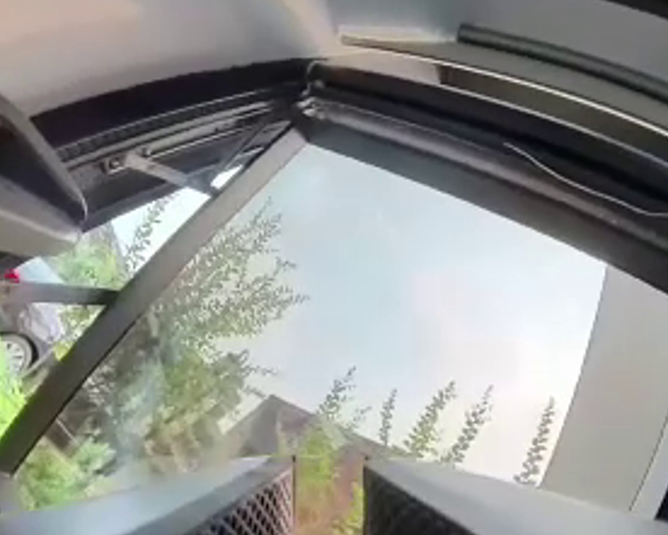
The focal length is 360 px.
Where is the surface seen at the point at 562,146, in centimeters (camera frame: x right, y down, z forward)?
(28.3, -15.2, 40.3)

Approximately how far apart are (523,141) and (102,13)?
20.73 inches

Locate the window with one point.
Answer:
(427,294)

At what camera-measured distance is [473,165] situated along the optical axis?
471 mm

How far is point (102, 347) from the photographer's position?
47.0cm

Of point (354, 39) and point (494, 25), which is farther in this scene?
point (494, 25)

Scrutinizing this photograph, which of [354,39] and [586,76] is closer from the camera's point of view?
[354,39]

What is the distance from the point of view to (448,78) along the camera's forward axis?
40.76 inches

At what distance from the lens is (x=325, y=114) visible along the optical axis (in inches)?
23.29

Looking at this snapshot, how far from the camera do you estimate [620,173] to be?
368mm

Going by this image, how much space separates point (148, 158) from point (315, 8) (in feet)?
1.264

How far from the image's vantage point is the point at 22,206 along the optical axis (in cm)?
15.5

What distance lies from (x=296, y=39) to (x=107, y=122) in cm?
34.8

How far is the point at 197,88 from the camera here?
453 millimetres

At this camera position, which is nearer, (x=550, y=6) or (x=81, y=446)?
(x=81, y=446)

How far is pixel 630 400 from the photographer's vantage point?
340 mm

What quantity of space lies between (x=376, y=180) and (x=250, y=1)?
1.080ft

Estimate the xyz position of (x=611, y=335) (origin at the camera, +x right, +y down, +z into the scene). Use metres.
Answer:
(0.328, 0.078, 0.369)
